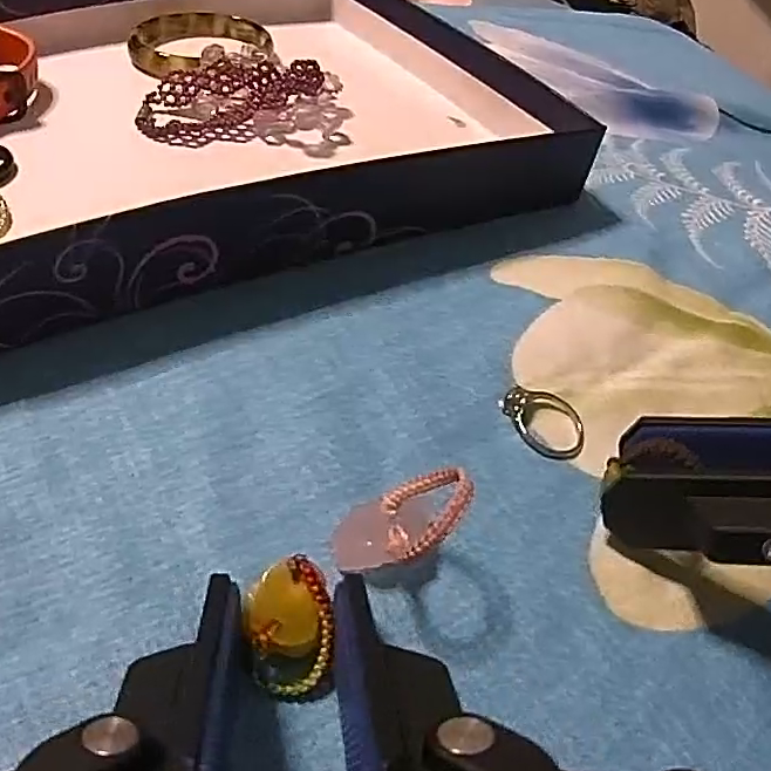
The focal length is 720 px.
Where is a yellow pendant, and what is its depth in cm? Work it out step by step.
Position in the image: (281, 611)
Edges: (281, 561), (281, 656)
Apparent size = 656 - 561 = 95 px
Physical size ≈ 1.7 cm
Depth = focal length · physical size / apparent size = 720 · 1.7 / 95 = 12.9 cm
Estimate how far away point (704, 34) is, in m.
1.324
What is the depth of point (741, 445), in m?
0.135
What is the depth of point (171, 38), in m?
0.293
